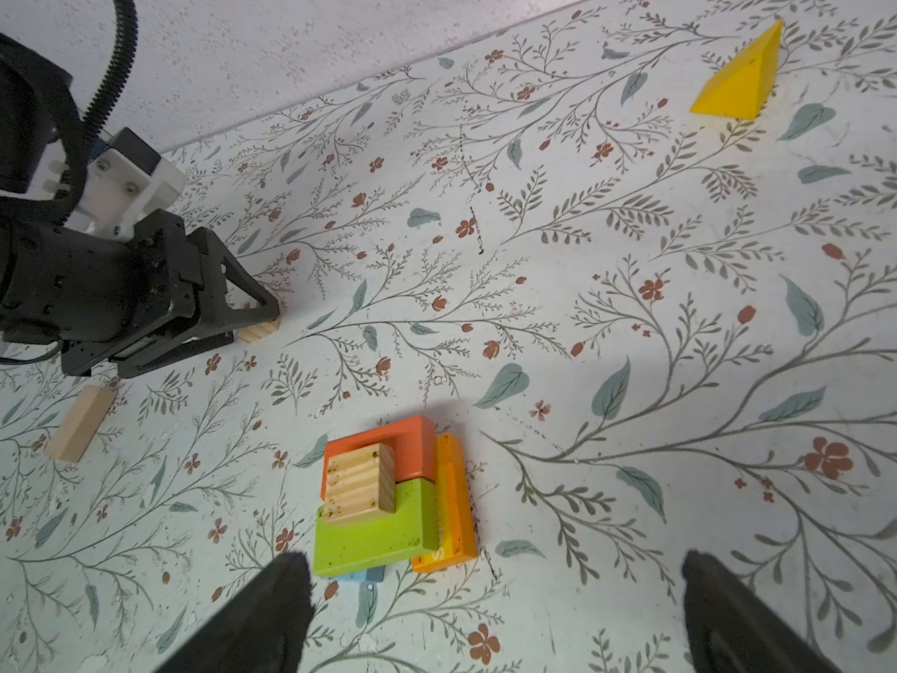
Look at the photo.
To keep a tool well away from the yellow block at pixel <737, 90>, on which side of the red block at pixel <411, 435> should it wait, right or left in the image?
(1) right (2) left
2
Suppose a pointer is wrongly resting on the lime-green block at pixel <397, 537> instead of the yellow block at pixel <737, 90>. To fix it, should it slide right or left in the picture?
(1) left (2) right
2
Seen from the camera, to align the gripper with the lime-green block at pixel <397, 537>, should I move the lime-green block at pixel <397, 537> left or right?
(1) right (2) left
1
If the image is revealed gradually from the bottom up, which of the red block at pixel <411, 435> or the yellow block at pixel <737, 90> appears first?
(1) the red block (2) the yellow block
1
